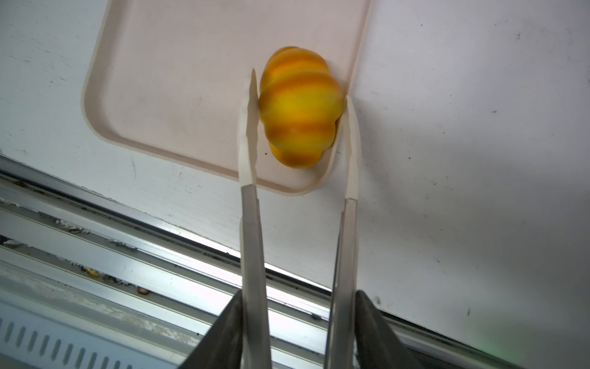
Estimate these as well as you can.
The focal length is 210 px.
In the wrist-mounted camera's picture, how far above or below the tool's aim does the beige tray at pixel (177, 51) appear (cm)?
Up: 10.4 cm
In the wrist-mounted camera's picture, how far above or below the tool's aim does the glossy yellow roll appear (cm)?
Up: 7.5 cm
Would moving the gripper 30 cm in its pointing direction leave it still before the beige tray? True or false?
False
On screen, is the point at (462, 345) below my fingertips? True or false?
True
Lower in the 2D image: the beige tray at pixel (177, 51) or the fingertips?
The fingertips
